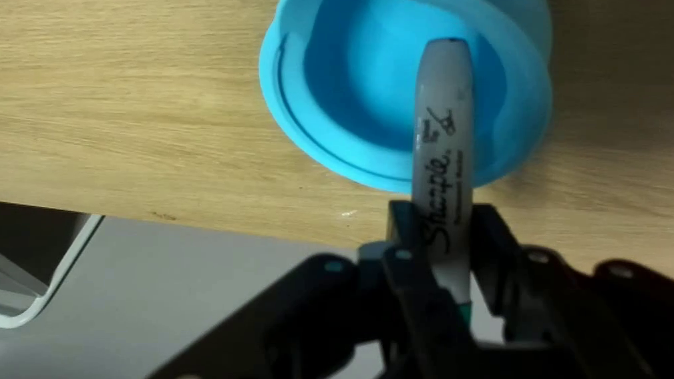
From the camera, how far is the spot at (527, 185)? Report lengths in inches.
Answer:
I'd say 11.6in.
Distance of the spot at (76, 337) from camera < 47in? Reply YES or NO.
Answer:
YES.
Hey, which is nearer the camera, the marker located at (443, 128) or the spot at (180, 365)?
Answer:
It's the spot at (180, 365).
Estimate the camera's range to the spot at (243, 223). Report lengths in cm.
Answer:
The camera is 43.5cm from the spot at (243, 223).
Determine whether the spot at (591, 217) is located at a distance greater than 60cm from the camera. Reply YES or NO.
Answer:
NO.
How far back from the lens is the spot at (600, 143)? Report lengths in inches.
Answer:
Close to 10.0in.
